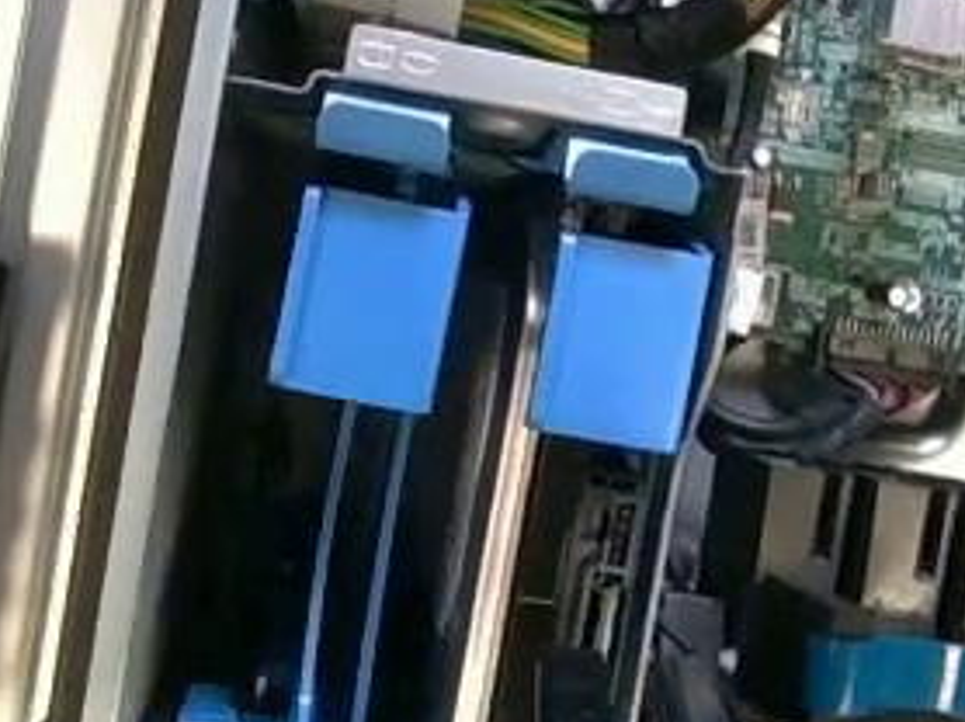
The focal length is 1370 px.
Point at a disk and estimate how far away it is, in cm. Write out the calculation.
Pixel: (619, 341)
Endpoints: (602, 443), (638, 245)
Size in pixels = sqrt((638 - 602)**2 + (443 - 245)**2) = 201 px
Real size ~ 2.6 cm
Distance = focal length * real size / size in pixels = 1370 * 2.6 / 201 = 17.7 cm
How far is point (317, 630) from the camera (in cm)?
19.7
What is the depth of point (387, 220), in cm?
17.1
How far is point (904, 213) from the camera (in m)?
0.32
